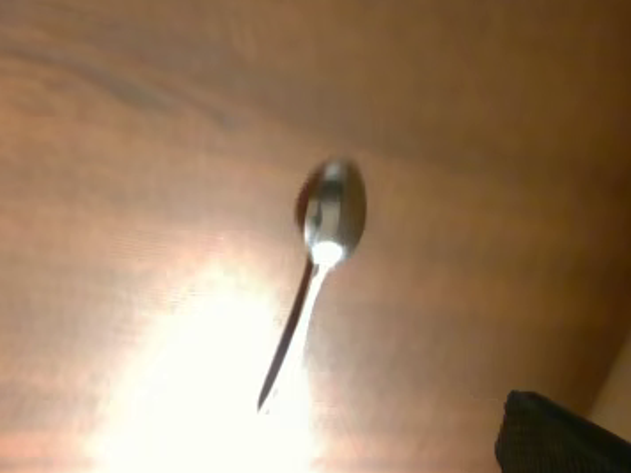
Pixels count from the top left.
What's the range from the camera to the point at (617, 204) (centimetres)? 46.0
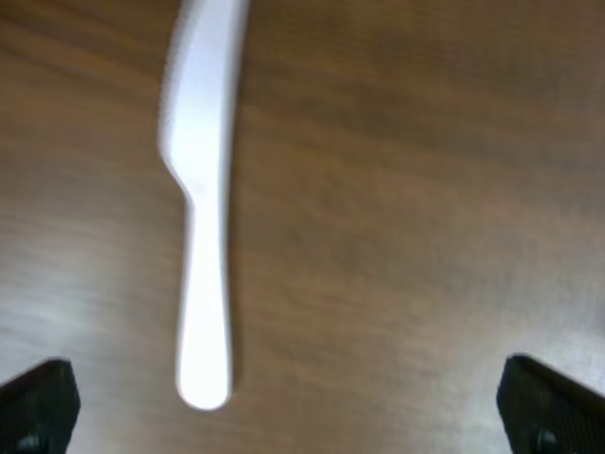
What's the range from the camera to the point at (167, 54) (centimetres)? 15.5
